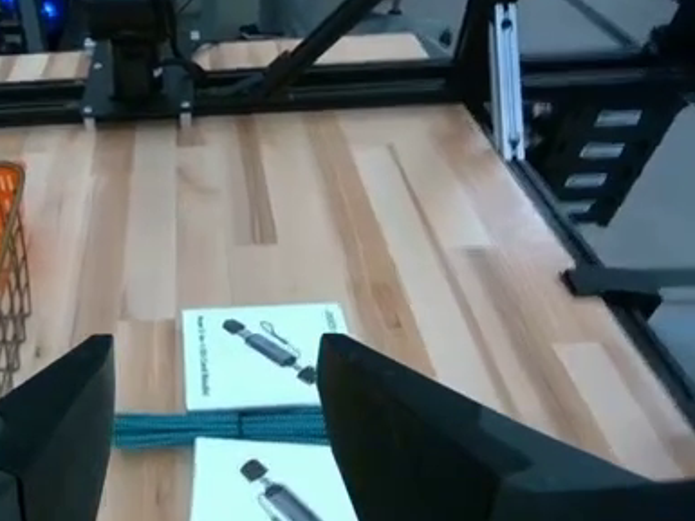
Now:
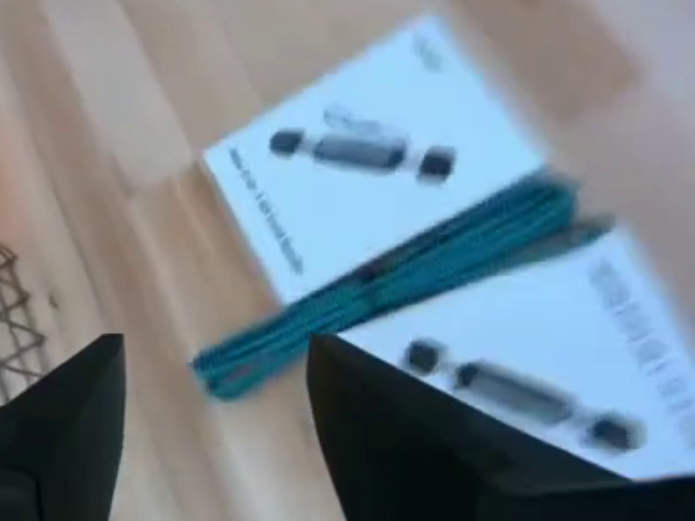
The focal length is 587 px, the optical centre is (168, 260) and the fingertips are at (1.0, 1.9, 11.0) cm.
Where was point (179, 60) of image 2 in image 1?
[194, 263]
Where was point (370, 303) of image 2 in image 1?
[239, 430]
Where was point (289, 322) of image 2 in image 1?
[185, 419]
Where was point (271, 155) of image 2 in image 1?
[221, 329]
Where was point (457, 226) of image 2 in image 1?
[307, 410]
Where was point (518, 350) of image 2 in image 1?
[309, 488]
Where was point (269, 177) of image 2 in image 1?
[214, 339]
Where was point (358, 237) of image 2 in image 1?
[249, 391]
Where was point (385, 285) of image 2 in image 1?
[251, 423]
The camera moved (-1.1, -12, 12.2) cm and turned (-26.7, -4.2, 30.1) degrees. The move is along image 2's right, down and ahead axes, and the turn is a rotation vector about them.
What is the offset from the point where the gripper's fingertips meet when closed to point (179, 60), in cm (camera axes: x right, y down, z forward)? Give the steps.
In image 1: (194, 263)
Lens distortion: small
Without the rotation = (194, 263) rotated by (26.7, 4.2, -30.1) degrees = (162, -47)
Parallax in y = -47 - 60 = -107 px
Pixels from centre = -47 - 260 = -307 px
Depth = (focal length * move down - pixels from centre * move ahead) / parallax = (587 * (-12) - (-307) * 12.2) / (-107) = (-7044 - (-3745.4)) / (-107) = -3298.6 / (-107) = 30.8 cm
Right of the camera = (x - centre x) * depth / focal length = (179 - 168) * 30.8 / 587 = 0.6 cm
Down from the camera = (y - centre y) * depth / focal length = (60 - 260) * 30.8 / 587 = -10.5 cm
Offset = (right, down, depth) - fingertips = (0.6, -10.5, 30.8) - (1.0, 1.9, 11.0) = (-0.4, -12.4, 19.8) cm
If I closed now, would that point be between the fingertips? no
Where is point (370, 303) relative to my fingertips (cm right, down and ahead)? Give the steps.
In image 1: (239, 430)
Lens distortion: small
Without the rotation = (239, 430) rotated by (26.7, 4.2, -30.1) degrees = (286, 93)
Parallax in y = 93 - 303 = -210 px
Pixels from centre = 93 - 260 = -167 px
Depth = (focal length * move down - pixels from centre * move ahead) / parallax = (587 * (-12) - (-167) * 12.2) / (-210) = (-7044 - (-2037.4)) / (-210) = -5006.6 / (-210) = 23.8 cm
Right of the camera = (x - centre x) * depth / focal length = (370 - 168) * 23.8 / 587 = 8.2 cm
Down from the camera = (y - centre y) * depth / focal length = (303 - 260) * 23.8 / 587 = 1.7 cm
Offset = (right, down, depth) - fingertips = (8.2, 1.7, 23.8) - (1.0, 1.9, 11.0) = (7.2, -0.2, 12.8) cm
If I closed now, would that point be between the fingertips? no
